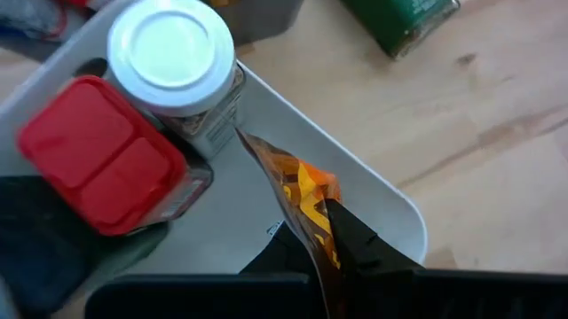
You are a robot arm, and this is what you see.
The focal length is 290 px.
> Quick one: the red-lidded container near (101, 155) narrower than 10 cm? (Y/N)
Y.
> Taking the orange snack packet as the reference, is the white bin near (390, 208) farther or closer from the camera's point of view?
Farther.
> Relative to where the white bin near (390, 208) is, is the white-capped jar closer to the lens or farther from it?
Closer.
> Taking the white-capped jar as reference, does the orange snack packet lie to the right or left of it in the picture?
Right.
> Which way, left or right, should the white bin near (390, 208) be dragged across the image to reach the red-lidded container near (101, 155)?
Left.
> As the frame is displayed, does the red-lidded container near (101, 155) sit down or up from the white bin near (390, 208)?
Up.
